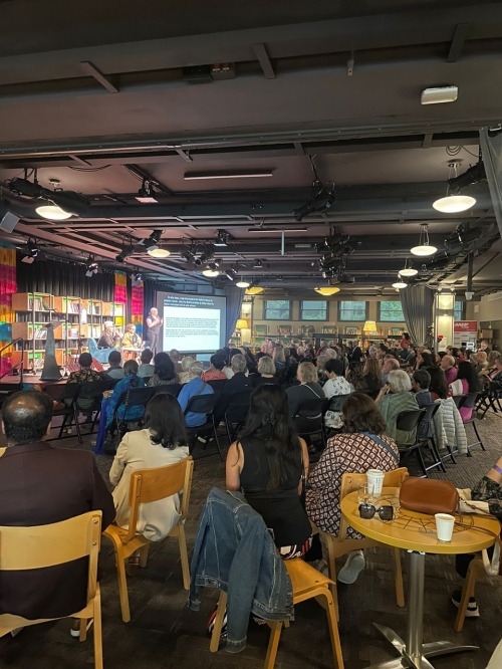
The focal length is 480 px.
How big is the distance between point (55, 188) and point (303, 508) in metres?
5.74

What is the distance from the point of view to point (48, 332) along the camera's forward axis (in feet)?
27.3

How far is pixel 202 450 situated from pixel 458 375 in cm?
437

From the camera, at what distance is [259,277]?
15.6 meters

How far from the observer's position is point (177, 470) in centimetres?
274

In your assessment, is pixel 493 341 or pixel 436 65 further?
pixel 493 341

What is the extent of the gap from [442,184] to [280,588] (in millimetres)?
5592

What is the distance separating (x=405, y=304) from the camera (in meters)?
16.1

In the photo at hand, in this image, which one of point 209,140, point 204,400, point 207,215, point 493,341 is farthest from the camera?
point 493,341

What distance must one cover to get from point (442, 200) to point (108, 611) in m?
4.47

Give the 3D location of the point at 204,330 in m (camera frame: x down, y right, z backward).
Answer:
(-0.12, -1.58, -16.25)

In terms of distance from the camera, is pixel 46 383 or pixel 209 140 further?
pixel 46 383

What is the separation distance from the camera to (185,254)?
9.42 m

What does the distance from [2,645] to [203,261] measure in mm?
7965

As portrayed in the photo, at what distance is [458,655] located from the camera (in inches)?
94.9

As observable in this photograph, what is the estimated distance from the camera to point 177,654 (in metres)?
2.36

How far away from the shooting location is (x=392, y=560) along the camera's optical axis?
137 inches

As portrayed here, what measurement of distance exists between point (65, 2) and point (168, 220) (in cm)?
452

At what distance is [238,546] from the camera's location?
75.4 inches

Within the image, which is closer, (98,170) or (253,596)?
(253,596)

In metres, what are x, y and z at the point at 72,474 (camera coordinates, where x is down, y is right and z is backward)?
(0.59, -0.75, -2.01)

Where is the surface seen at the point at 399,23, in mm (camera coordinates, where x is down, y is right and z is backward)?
(-1640, 781, -2527)

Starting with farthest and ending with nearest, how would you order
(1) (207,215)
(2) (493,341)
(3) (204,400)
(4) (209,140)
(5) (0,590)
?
1. (2) (493,341)
2. (1) (207,215)
3. (3) (204,400)
4. (4) (209,140)
5. (5) (0,590)
